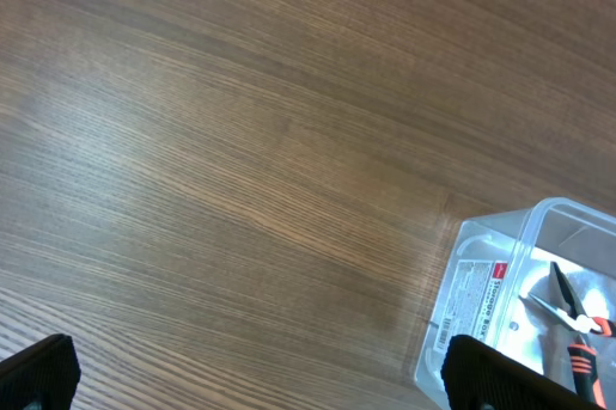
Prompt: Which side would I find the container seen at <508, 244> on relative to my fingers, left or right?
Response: Right, as far as I can tell.

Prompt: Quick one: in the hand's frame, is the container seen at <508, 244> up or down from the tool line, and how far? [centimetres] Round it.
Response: Move 7 cm down.

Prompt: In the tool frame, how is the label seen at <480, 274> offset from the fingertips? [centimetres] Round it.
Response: You'd move 17 cm to the right, 10 cm down and 18 cm forward.

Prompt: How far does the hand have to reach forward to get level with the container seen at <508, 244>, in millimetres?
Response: Still 172 mm.

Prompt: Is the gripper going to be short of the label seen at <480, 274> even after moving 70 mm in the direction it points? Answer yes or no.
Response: yes

